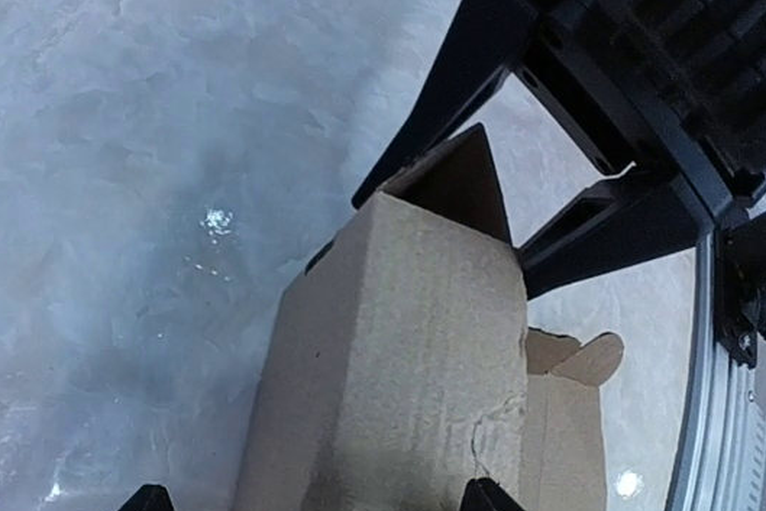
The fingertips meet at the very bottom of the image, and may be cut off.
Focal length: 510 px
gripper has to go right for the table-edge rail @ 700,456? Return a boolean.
true
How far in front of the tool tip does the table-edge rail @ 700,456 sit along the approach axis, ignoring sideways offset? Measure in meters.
0.112 m
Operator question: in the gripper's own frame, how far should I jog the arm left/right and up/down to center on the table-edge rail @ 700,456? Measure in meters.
right 0.272 m / down 0.156 m
